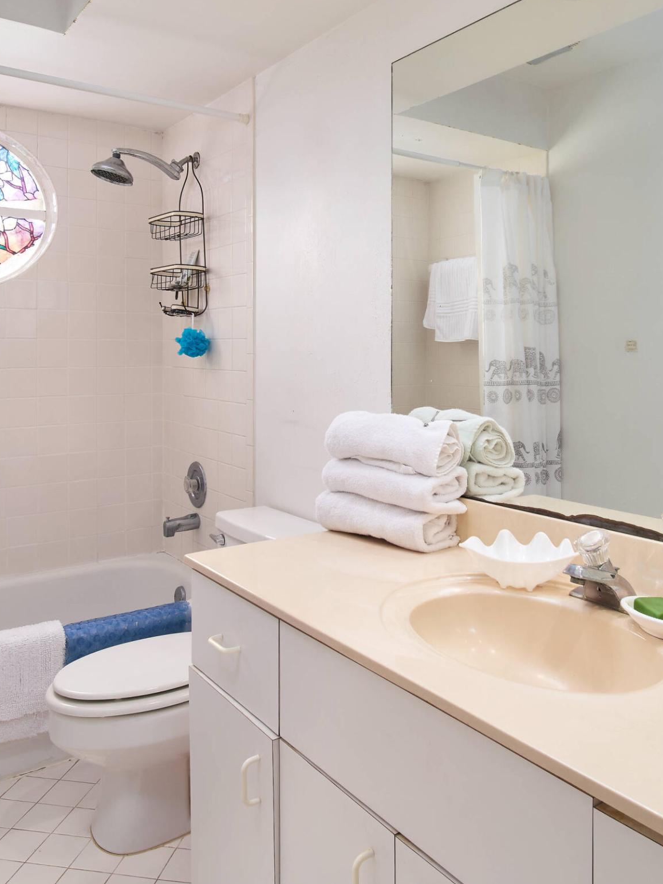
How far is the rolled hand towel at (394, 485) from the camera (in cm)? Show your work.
Edges: (322, 479), (466, 489)
Real span: about 36.0 cm
Span in pixels = sqrt((466 - 322)^2 + (489 - 479)^2) = 144 px
Focal length: about 670 px
Distance = focal length * real span / span in pixels = 670 * 36.0 / 144 = 167.5 cm
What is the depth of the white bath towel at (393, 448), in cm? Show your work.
Edges: (326, 430), (462, 453)
Real span: about 36.3 cm
Span in pixels = sqrt((462 - 326)^2 + (453 - 430)^2) = 138 px
Distance = focal length * real span / span in pixels = 670 * 36.3 / 138 = 176.2 cm
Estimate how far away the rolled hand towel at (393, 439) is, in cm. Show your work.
Edges: (326, 431), (462, 454)
Real span: about 36.3 cm
Span in pixels = sqrt((462 - 326)^2 + (454 - 431)^2) = 138 px
Distance = focal length * real span / span in pixels = 670 * 36.3 / 138 = 176.2 cm
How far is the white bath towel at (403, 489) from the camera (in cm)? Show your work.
Edges: (321, 478), (466, 488)
Real span: about 36.1 cm
Span in pixels = sqrt((466 - 321)^2 + (488 - 478)^2) = 145 px
Distance = focal length * real span / span in pixels = 670 * 36.1 / 145 = 166.8 cm
